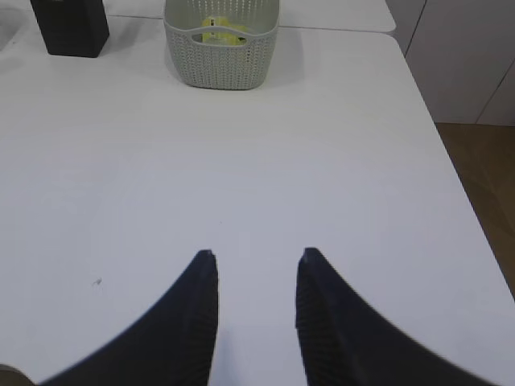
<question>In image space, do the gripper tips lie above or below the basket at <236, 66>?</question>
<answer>below</answer>
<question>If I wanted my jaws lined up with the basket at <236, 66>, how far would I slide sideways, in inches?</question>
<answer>left 0.6in</answer>
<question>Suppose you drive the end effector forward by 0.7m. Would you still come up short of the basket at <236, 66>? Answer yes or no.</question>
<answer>no</answer>
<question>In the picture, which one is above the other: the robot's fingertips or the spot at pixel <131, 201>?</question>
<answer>the spot at pixel <131, 201></answer>
